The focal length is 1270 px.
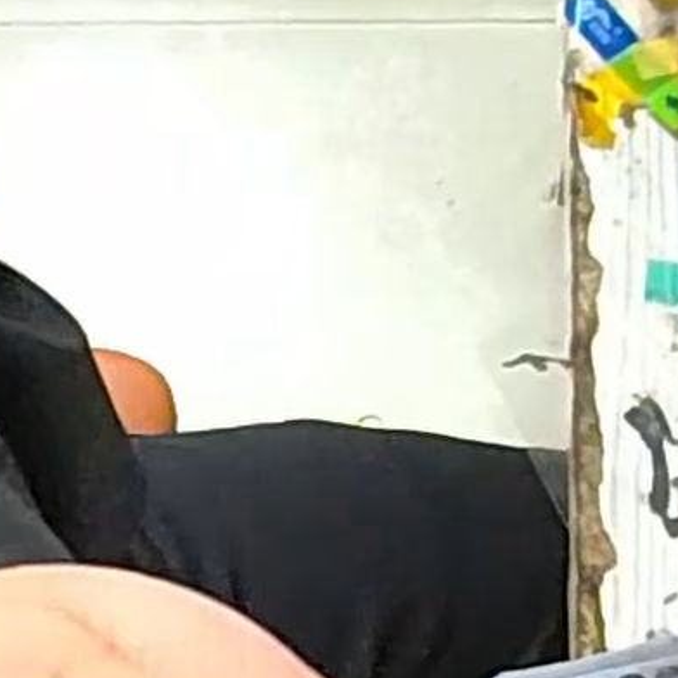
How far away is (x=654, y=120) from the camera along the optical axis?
0.247 metres

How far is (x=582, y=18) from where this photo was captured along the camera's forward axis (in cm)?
25.6

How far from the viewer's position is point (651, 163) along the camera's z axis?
24.5 centimetres

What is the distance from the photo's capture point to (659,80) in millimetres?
248

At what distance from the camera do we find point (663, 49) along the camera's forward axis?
25.1 centimetres

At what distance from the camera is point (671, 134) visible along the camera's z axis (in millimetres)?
246
